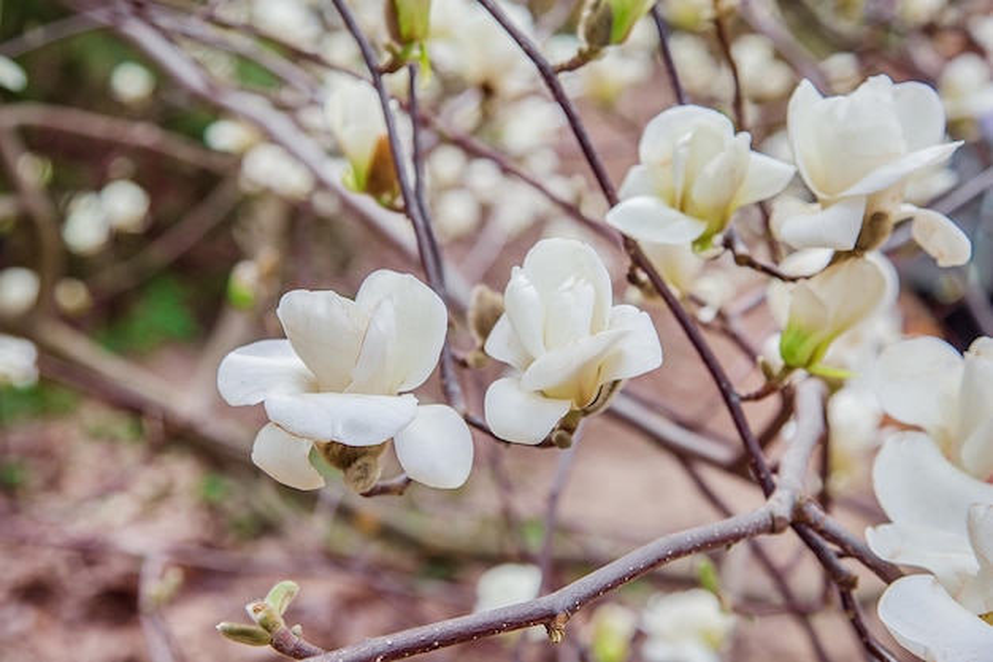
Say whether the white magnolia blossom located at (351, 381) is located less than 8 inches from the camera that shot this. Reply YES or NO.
NO

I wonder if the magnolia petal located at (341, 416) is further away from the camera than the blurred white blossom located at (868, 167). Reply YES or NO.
NO

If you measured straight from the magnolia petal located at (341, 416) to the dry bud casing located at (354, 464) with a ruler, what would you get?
Estimated: 2.2 inches.

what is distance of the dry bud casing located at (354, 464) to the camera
21.7 inches.

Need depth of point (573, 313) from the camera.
21.2 inches or so.

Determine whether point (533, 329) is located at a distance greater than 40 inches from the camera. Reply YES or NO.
NO

